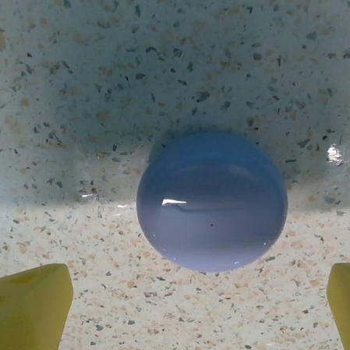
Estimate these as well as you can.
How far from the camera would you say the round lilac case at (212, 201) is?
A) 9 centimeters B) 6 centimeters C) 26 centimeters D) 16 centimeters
A

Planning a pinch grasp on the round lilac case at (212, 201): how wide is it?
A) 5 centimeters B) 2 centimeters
A

